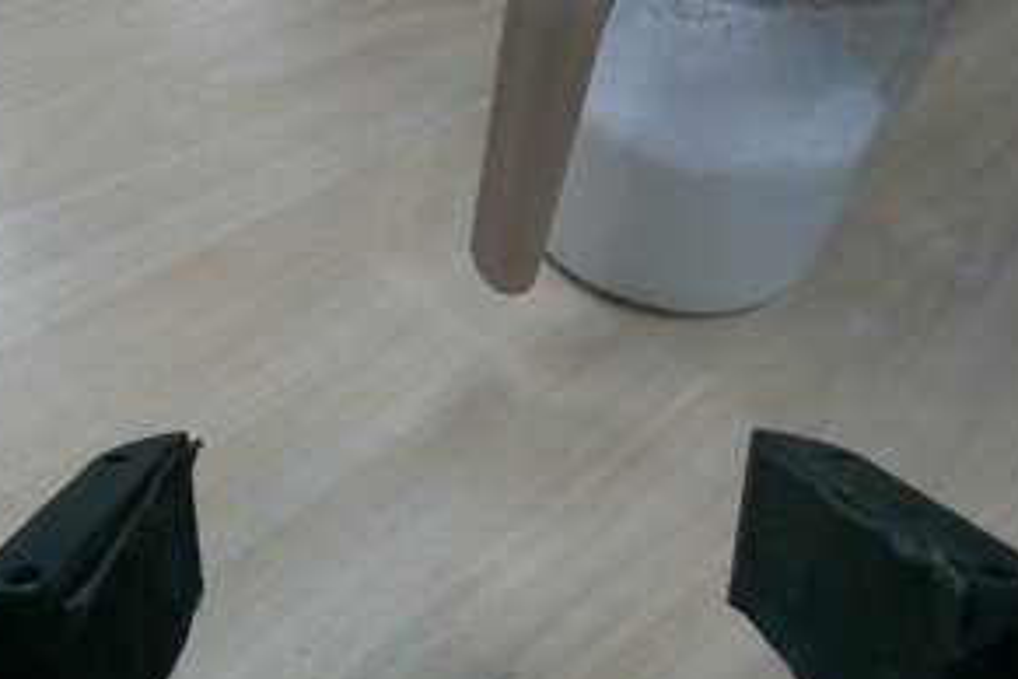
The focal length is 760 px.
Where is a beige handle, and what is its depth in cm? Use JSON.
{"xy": [540, 89], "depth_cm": 12.8}
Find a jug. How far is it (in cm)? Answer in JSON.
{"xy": [711, 148], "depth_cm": 15.4}
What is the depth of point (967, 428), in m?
0.17
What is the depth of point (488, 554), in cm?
15.0
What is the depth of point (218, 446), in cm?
16.4
